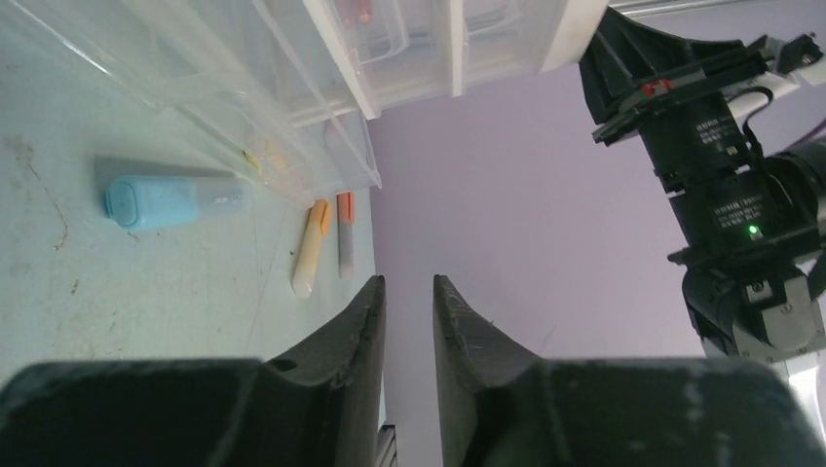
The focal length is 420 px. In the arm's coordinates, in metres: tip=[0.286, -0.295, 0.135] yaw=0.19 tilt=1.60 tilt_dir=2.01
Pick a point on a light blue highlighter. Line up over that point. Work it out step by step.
Light blue highlighter: at (150, 201)
Spot straight below the gripper: (76, 319)
Gap right in the picture ≈ -0.022 m (as if seen from straight overhead; perspective puts the point's pixel right of the landing spot)
Gap up in the picture ≈ 0.045 m
Picture right, in the arm's axes = (cos(yaw), sin(yaw)) = (cos(0.19), sin(0.19)) = (0.982, 0.189)
Picture up, in the arm's axes = (-sin(yaw), cos(yaw)) = (-0.189, 0.982)
Move = gap right × picture right + gap up × picture up = -0.022 × (0.982, 0.189) + 0.045 × (-0.189, 0.982) = (-0.030, 0.040) m
Goal = tip + move = (0.286, -0.295) + (-0.030, 0.040) = (0.256, -0.255) m
Distance to move = √((-0.030)² + 0.040²) = 0.050 m
Lined up to begin with (within 0.02 m)? 0.050 ≥ 0.02, so no
